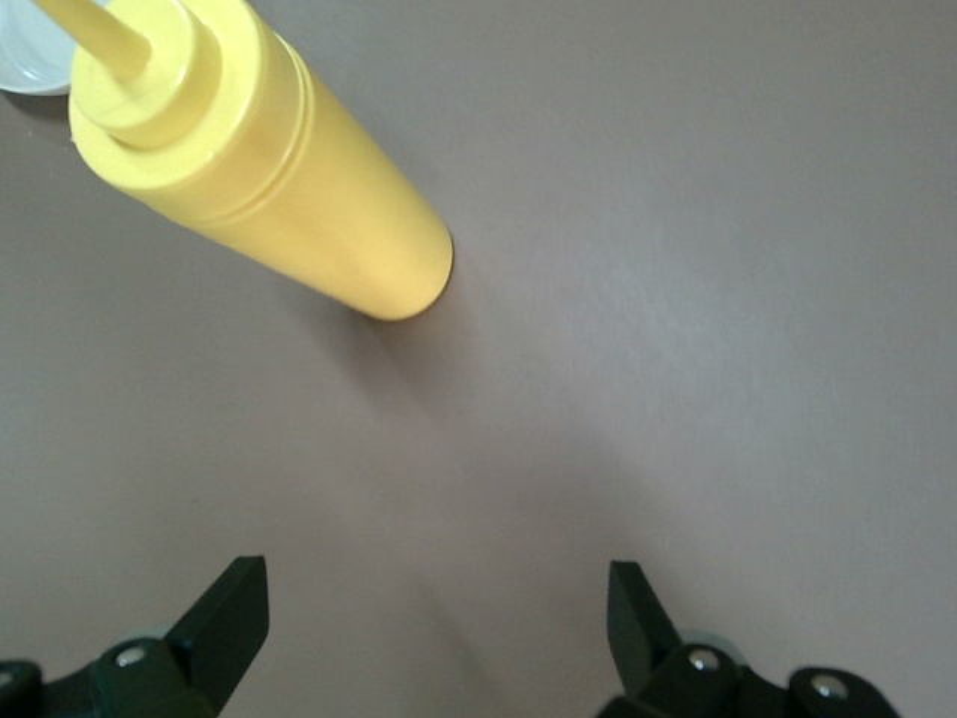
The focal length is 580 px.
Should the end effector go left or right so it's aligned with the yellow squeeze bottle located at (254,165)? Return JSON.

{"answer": "left"}

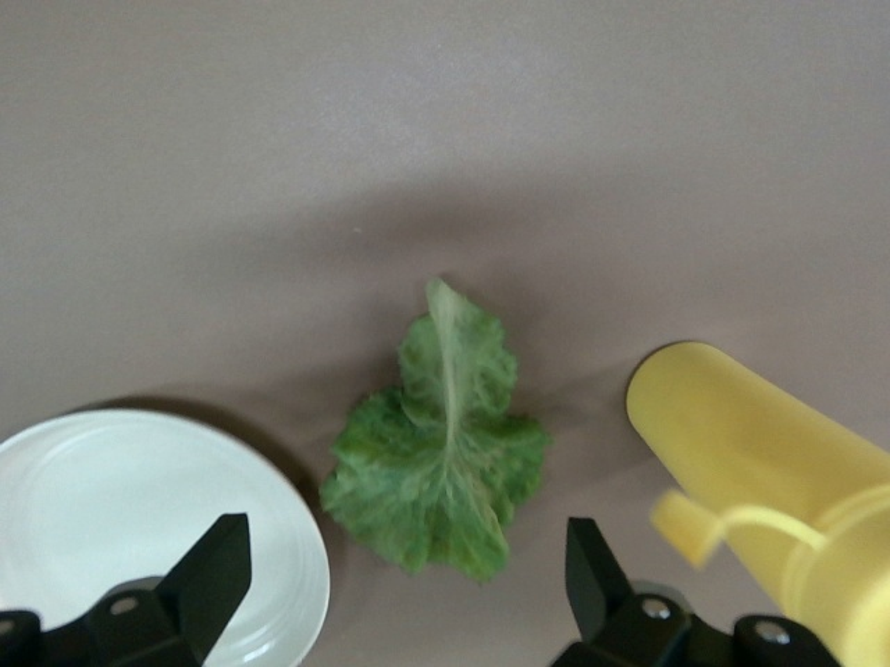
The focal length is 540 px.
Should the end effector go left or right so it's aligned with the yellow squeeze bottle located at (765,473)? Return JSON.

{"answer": "right"}

